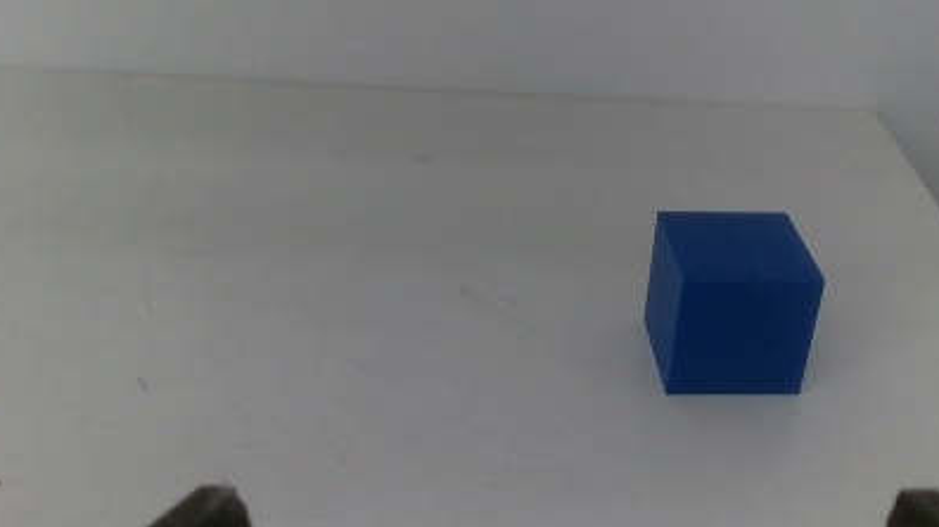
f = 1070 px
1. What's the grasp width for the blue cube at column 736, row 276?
About 6.5 cm
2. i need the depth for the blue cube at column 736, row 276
About 37.9 cm
